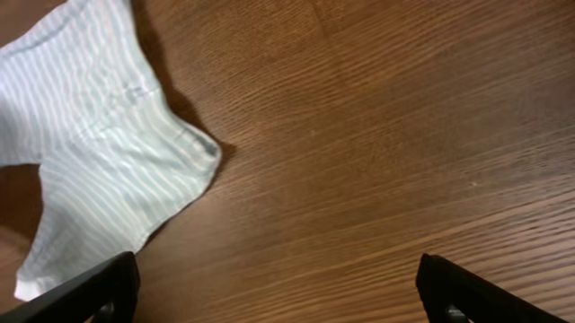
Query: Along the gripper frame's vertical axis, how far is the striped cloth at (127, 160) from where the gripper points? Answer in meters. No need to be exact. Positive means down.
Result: 0.04
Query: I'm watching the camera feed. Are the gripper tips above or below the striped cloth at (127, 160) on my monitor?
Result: below
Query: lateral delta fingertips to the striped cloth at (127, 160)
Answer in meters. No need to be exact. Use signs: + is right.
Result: -0.14
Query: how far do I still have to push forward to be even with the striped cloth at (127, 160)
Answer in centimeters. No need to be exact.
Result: 17
